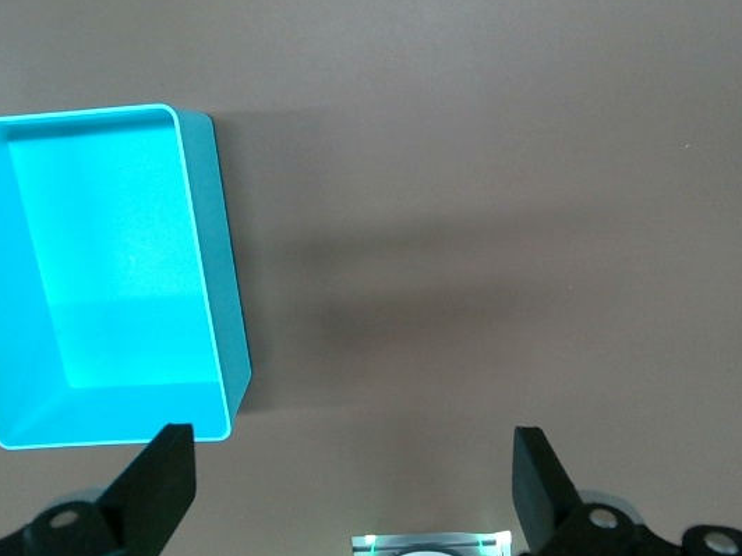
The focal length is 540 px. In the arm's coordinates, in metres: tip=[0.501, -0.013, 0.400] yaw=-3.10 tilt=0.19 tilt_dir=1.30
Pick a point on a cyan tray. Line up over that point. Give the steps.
Cyan tray: pixel (216, 255)
Going straight down, the gripper lands at: (403, 190)
Offset right in the image ~ -0.179 m
Offset up in the image ~ -0.052 m
Image right, in the arm's axes = (cos(yaw), sin(yaw)) = (cos(-3.10), sin(-3.10)) = (-0.999, -0.042)
Image up, in the arm's axes = (-sin(yaw), cos(yaw)) = (0.042, -0.999)
Move = offset right * image right + offset up * image up = -0.179 * (-0.999, -0.042) + (-0.052) * (0.042, -0.999) = (0.177, 0.059) m
Target = tip + move = (0.501, -0.013) + (0.177, 0.059) = (0.678, 0.046) m
Distance to move = sqrt(0.177**2 + 0.059**2) = 0.187 m
Lined up to begin with (within 0.02 m)? 0.187 >= 0.02, so no
